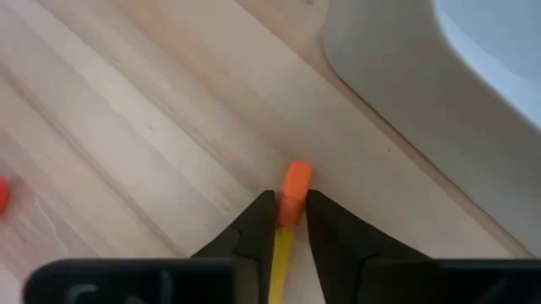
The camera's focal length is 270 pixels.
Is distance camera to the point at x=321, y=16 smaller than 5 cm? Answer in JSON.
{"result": false}

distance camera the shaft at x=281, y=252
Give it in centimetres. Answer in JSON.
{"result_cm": 10.7}

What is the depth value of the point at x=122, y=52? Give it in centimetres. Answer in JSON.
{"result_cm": 11.6}

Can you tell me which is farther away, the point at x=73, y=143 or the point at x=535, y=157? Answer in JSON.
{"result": "point at x=73, y=143"}

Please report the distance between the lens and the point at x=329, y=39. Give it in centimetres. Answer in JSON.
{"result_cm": 10.7}

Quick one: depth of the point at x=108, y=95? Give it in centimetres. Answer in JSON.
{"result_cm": 11.4}

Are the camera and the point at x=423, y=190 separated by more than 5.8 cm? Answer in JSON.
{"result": true}

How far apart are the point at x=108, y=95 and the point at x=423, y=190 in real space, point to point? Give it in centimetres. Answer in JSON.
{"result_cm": 13.8}

